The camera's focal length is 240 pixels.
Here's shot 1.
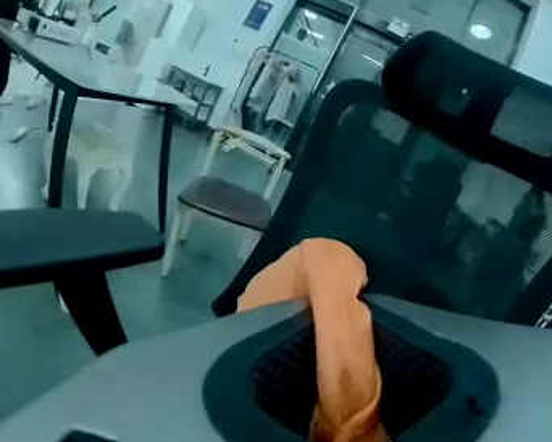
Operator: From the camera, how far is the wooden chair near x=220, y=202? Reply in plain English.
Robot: The depth is 1.11 m.
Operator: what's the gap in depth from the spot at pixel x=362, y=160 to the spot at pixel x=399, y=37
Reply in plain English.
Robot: 2.10 m more distance.
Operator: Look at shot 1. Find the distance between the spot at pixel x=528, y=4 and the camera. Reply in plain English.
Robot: Roughly 1.48 m from the viewpoint.
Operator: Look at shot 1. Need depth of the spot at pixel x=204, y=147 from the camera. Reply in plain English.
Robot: About 3.00 m.
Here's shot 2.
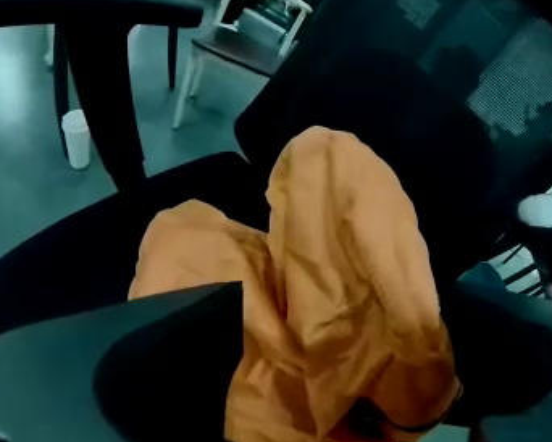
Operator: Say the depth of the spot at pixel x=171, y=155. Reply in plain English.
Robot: 0.99 m, roughly.
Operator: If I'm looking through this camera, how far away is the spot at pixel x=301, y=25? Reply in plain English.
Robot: 0.93 m.
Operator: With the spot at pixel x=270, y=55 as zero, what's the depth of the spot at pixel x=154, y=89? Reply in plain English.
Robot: by 0.19 m
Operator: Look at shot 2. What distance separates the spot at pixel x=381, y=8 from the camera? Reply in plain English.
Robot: Roughly 0.24 m from the viewpoint.
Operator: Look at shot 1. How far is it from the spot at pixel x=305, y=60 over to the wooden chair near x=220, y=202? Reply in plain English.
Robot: 3.02 m or so.
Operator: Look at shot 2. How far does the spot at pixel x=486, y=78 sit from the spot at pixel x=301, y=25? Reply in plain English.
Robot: Somewhere around 1.04 m.
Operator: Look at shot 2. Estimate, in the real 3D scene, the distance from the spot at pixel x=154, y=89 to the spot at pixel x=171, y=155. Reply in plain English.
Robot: Roughly 0.47 m in a straight line.
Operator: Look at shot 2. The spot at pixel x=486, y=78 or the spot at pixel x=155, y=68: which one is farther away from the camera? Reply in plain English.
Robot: The spot at pixel x=155, y=68 is deeper.
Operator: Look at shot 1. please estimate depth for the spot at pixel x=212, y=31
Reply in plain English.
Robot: Roughly 3.04 m.
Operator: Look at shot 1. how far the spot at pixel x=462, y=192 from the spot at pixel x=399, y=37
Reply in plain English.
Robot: It's about 3.57 m.
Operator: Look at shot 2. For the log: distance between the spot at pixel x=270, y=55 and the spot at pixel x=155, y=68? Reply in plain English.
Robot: They're about 0.74 m apart.
